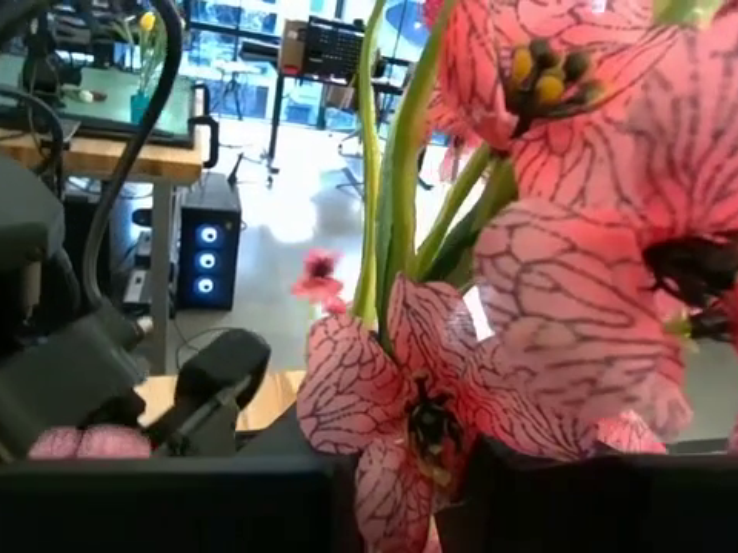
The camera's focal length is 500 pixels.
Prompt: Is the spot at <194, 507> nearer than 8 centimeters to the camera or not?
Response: Yep.

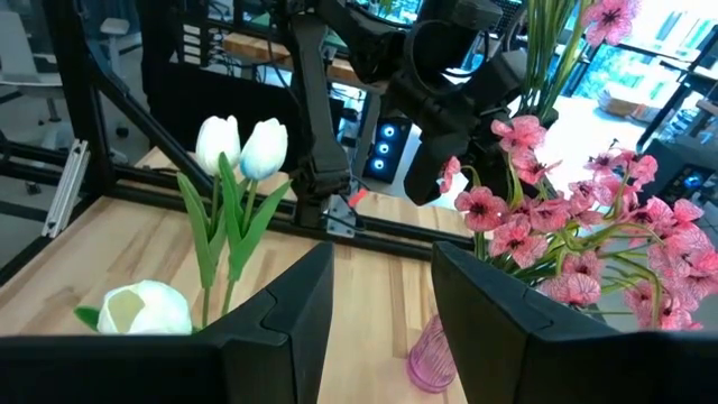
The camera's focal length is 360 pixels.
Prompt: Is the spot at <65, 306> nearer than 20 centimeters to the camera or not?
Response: Nope.

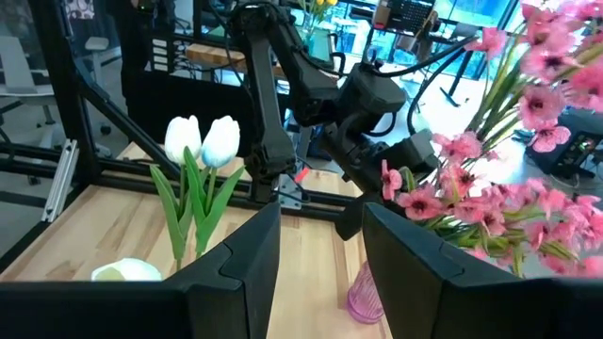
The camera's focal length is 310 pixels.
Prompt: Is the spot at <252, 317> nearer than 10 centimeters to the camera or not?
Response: Yep.

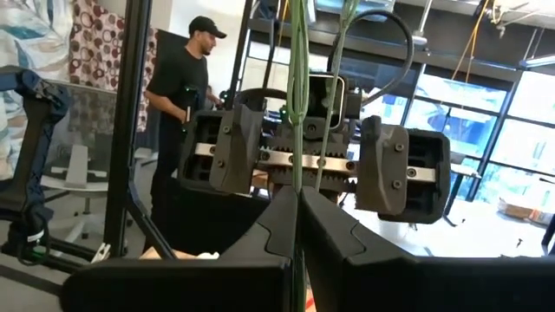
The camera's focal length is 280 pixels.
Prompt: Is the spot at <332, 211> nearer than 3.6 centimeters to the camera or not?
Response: Nope.

